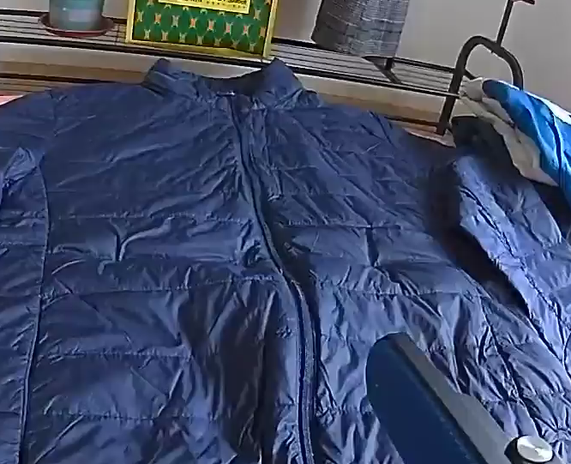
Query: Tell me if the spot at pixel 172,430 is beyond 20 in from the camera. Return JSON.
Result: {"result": false}
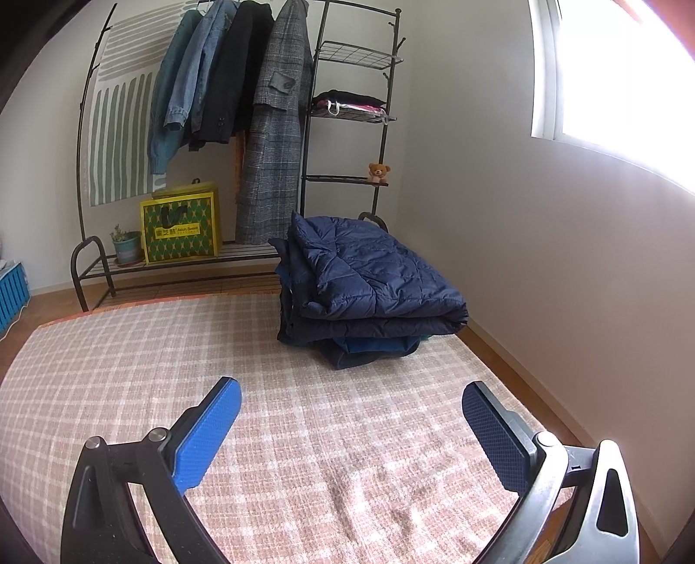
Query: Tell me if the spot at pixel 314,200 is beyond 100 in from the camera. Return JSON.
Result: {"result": false}
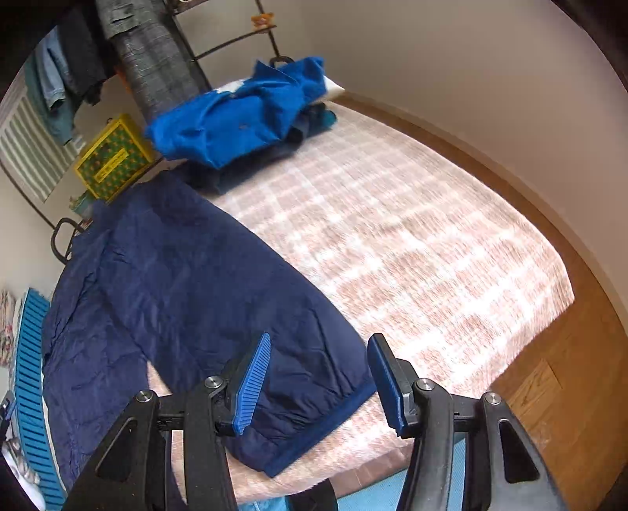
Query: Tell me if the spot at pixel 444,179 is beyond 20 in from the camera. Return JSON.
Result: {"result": false}
